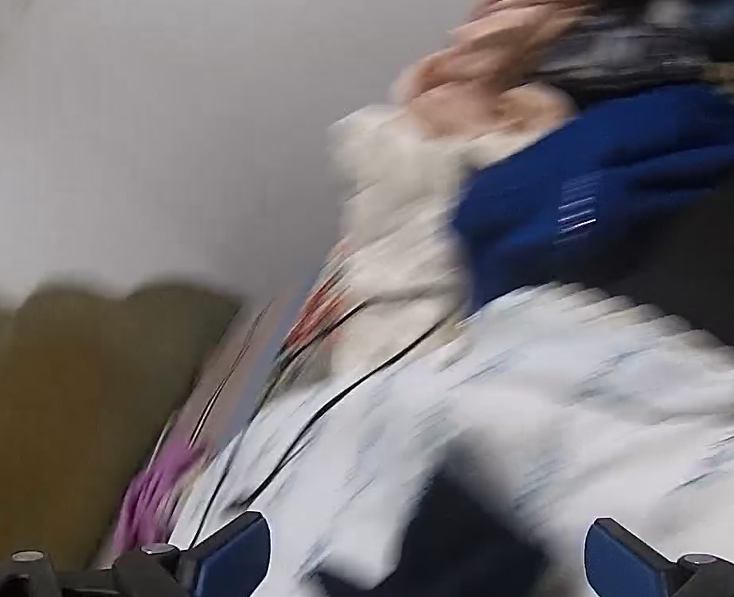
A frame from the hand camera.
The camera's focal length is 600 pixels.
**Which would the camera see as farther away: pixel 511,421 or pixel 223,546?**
pixel 511,421

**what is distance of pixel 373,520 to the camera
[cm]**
24.2 centimeters

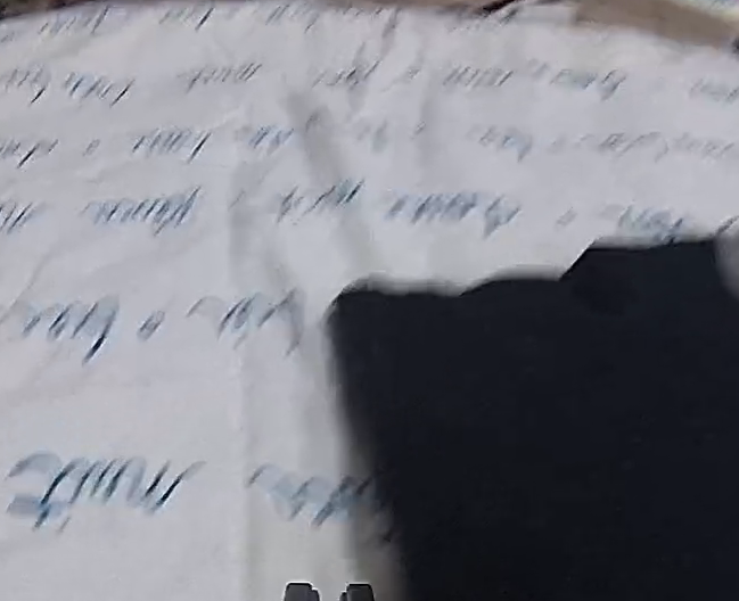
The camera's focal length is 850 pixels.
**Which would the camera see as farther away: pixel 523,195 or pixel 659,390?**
pixel 523,195

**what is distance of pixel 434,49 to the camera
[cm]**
41.7 centimeters

